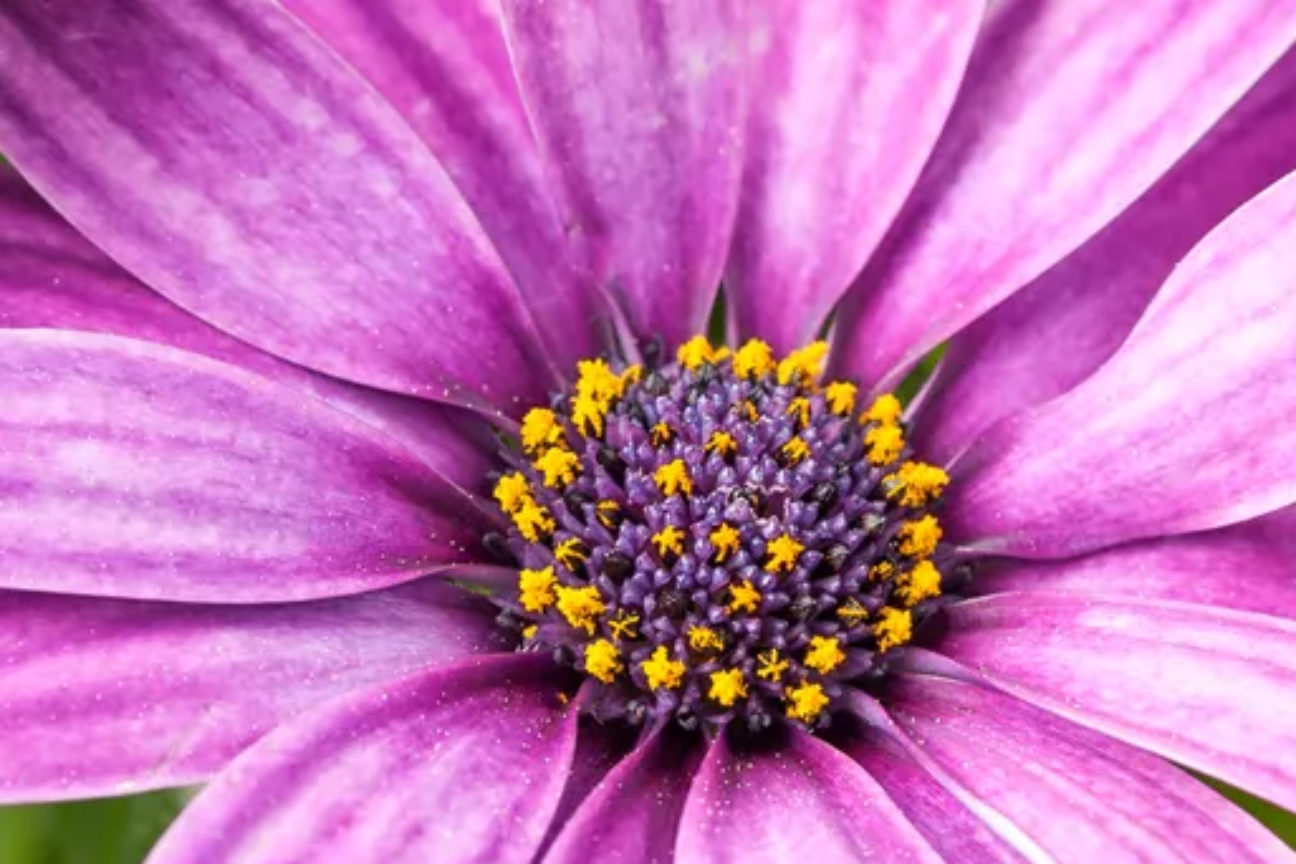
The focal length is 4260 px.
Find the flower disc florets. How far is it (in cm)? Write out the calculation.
Position in the image: (721, 539)
Opposite edges: (491, 539), (938, 544)
Span in the image = √((938 - 491)² + (544 - 539)²) = 447 px
Actual span ≈ 1.5 cm
Distance from the camera = focal length · actual span / span in the image = 4260 · 1.5 / 447 = 14.3 cm
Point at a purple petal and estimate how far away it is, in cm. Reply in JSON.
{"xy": [72, 471], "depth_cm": 12.2}
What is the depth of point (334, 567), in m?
0.127
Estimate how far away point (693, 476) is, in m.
0.142
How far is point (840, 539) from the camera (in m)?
0.141
